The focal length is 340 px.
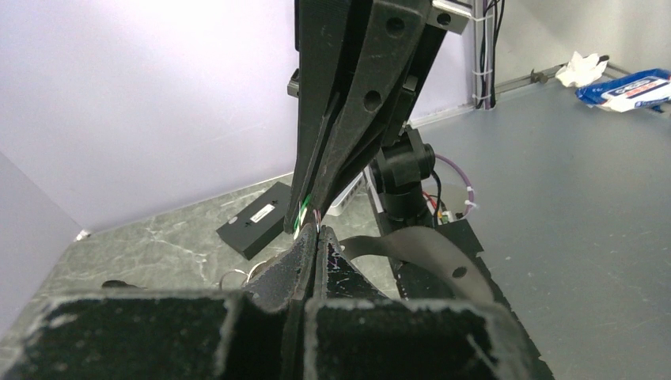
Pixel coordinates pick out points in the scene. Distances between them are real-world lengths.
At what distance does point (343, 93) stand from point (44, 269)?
873mm

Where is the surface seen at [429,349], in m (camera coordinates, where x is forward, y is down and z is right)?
(0.031, 0.014, 0.009)

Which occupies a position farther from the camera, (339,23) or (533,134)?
(533,134)

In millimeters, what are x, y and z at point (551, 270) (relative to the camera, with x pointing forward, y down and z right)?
(417, 96, 268)

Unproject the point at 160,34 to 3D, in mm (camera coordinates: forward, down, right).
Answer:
(617, -287, -318)

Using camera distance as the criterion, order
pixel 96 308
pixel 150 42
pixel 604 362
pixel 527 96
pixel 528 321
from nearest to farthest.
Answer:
pixel 96 308 < pixel 604 362 < pixel 528 321 < pixel 150 42 < pixel 527 96

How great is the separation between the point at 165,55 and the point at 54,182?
1.365 ft

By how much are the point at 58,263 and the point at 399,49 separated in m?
0.903

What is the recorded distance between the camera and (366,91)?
0.156 metres

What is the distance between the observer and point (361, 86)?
0.155 m

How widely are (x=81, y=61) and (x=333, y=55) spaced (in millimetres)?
695

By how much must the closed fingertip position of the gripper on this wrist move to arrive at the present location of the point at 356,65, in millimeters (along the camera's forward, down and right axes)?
(7, -76, 16)

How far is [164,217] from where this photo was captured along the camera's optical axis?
77.0 centimetres

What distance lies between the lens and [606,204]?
0.467 meters

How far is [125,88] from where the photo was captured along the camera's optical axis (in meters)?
0.665

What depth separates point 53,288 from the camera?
0.681m

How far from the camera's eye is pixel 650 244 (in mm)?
407

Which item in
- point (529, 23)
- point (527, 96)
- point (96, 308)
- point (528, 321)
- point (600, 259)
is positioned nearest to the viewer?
point (96, 308)

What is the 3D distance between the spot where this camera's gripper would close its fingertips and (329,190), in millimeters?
31

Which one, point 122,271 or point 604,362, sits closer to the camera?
point 604,362

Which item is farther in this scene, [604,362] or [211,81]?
[211,81]

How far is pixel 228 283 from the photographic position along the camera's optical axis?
21.93 inches

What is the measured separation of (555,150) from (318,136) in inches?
22.37

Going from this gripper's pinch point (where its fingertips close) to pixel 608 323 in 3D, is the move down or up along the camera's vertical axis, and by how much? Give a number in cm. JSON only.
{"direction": "down", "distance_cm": 12.0}

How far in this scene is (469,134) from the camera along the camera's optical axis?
68.2 cm

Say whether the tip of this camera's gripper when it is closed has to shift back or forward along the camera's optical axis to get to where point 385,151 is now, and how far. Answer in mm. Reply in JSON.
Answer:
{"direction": "forward", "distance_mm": 311}

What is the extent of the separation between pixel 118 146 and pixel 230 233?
35.3 cm
